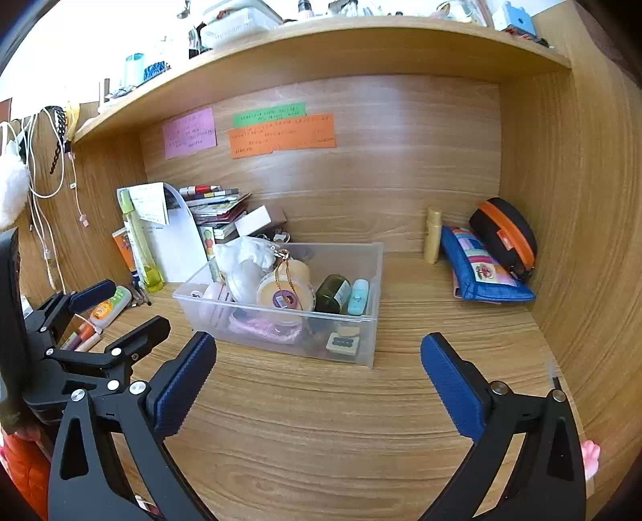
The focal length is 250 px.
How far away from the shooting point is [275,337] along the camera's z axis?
27.2 centimetres

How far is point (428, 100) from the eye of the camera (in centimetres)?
32.7

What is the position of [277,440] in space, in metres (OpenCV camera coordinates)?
(-0.037, 0.162, 0.188)

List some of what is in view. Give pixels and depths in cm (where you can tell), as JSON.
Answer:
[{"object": "blue pouch", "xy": [482, 273], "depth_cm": 28.4}, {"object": "clear plastic bin", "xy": [375, 317]}, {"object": "cream jar", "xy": [286, 291], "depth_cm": 27.3}, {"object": "black-orange case", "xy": [506, 237], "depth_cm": 27.2}, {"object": "small yellow bottle", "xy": [433, 235], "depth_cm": 39.6}, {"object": "turquoise tube", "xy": [358, 295], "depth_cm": 34.2}]

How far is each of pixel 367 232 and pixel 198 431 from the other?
430mm

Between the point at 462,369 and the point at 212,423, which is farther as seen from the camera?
the point at 212,423

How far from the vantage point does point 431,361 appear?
9.5 centimetres

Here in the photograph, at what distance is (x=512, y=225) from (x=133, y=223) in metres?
0.637

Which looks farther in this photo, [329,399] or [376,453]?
[329,399]

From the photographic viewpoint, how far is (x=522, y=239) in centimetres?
25.4

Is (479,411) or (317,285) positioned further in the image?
(317,285)

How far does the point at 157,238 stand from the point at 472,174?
0.620 meters

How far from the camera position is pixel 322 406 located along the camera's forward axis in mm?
219

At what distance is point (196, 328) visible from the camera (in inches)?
12.53

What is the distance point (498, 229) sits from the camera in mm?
286

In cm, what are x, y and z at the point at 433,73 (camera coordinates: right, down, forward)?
(19.4, -32.3, 28.6)

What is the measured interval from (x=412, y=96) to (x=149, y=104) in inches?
17.08

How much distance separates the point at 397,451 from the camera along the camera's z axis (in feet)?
0.544
